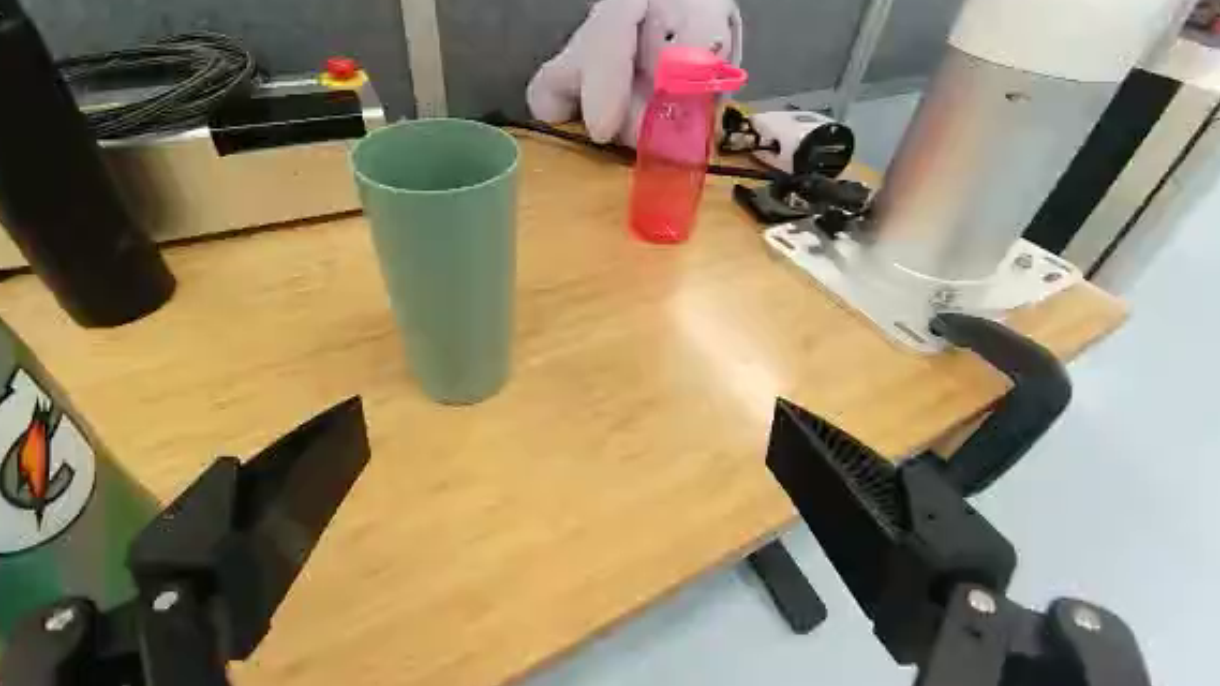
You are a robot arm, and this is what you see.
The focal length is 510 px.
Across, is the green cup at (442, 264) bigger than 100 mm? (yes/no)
No

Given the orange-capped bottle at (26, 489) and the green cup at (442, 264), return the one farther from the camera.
The green cup

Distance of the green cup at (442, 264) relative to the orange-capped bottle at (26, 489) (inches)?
6.6 in

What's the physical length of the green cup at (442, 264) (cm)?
17.6 cm

